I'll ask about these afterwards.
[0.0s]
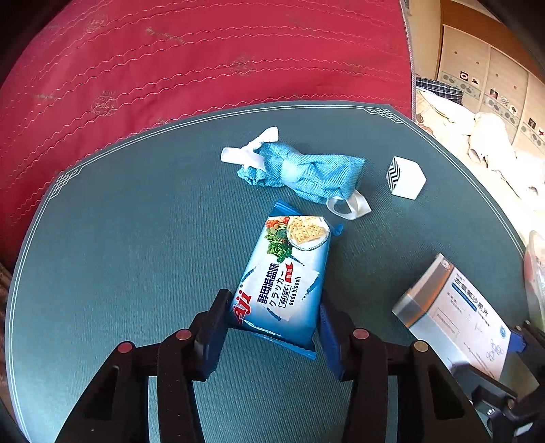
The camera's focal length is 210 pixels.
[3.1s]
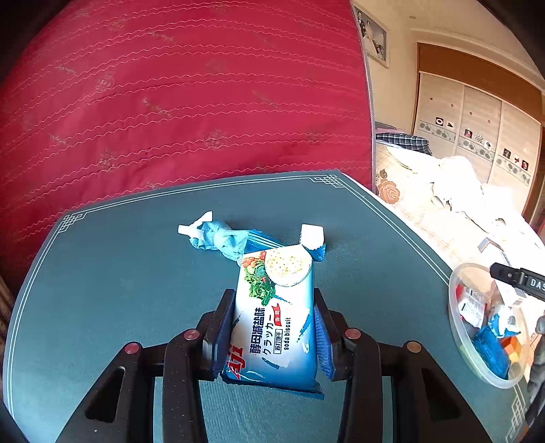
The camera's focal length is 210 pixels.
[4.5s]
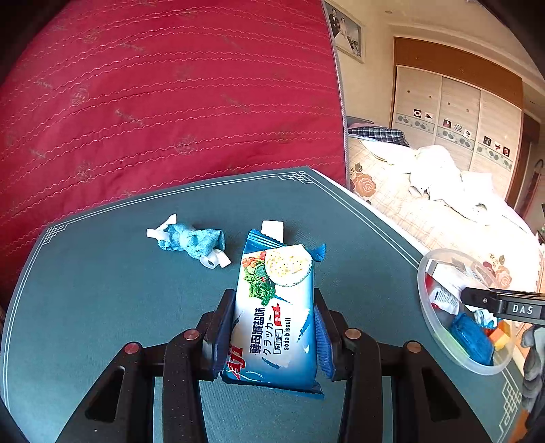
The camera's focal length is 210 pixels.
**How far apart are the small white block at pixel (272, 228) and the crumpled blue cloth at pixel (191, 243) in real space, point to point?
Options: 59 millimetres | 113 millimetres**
113 millimetres

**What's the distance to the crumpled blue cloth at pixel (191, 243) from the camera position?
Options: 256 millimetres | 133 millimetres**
256 millimetres

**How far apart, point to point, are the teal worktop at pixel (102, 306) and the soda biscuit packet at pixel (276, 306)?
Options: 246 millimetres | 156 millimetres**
246 millimetres

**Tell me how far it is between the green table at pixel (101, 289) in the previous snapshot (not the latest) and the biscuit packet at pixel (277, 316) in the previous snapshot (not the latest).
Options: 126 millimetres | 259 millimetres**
259 millimetres

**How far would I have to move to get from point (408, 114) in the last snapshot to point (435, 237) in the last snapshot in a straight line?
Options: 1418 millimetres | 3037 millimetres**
3037 millimetres

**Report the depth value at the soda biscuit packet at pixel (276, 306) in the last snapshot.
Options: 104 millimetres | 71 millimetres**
104 millimetres

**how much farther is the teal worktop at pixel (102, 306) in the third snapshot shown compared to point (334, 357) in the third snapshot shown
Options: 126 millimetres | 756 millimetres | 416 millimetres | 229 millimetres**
126 millimetres

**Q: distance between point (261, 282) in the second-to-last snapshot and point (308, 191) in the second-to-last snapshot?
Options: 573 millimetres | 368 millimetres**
368 millimetres

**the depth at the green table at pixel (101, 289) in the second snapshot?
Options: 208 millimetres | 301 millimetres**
208 millimetres

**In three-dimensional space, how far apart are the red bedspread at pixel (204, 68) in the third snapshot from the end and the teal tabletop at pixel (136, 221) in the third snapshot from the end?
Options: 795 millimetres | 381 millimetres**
381 millimetres

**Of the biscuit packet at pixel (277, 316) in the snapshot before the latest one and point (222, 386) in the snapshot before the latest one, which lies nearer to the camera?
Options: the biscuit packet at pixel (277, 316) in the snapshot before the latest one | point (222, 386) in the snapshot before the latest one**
the biscuit packet at pixel (277, 316) in the snapshot before the latest one

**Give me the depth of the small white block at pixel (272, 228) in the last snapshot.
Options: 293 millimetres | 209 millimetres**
293 millimetres

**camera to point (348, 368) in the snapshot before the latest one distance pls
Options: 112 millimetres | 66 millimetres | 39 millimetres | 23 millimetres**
66 millimetres

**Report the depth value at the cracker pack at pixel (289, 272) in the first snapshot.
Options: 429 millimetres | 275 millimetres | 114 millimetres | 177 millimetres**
114 millimetres

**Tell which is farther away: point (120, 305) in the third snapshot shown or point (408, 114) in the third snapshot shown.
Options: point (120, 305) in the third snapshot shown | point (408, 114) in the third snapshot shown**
point (408, 114) in the third snapshot shown

